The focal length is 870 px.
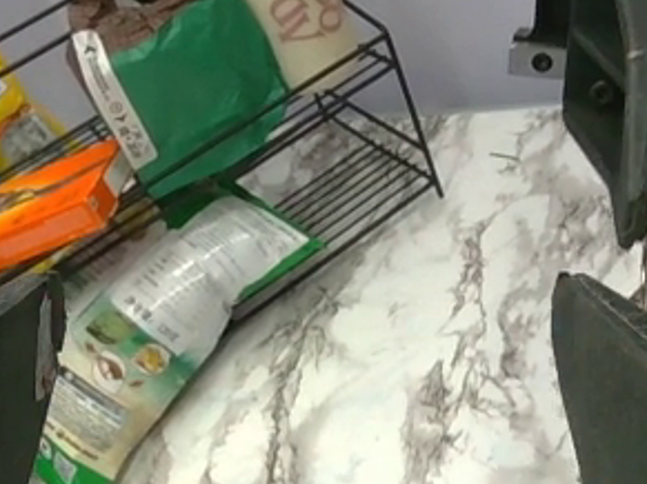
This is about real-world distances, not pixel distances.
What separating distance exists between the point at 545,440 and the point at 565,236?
0.605 feet

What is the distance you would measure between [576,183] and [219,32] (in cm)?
32.2

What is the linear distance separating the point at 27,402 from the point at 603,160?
0.143 m

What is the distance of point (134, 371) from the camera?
62.8cm

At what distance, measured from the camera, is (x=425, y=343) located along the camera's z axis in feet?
2.121

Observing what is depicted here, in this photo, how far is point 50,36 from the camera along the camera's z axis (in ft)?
3.175

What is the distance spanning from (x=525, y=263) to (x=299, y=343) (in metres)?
0.187

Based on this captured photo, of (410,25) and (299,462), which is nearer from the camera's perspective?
(299,462)

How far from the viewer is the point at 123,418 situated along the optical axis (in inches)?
24.59

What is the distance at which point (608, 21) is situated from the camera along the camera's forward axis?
220 millimetres

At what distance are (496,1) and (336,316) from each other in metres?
0.339

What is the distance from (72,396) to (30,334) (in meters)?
0.507

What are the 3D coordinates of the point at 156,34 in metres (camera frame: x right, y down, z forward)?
(-0.110, -0.138, 0.571)

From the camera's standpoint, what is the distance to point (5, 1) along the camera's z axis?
911 millimetres

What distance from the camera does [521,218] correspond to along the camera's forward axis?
708 mm

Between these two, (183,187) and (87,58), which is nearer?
(87,58)

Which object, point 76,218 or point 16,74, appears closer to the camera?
point 76,218

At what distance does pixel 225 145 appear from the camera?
2.069 feet

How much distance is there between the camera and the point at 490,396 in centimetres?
59.4

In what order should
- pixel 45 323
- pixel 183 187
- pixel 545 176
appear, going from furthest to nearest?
pixel 545 176 > pixel 183 187 > pixel 45 323

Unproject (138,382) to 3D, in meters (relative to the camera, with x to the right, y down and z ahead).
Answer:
(-0.131, 0.100, 0.630)

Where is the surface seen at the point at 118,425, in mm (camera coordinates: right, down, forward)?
(-143, 128, 623)

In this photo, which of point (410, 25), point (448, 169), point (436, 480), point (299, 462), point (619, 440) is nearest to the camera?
point (619, 440)
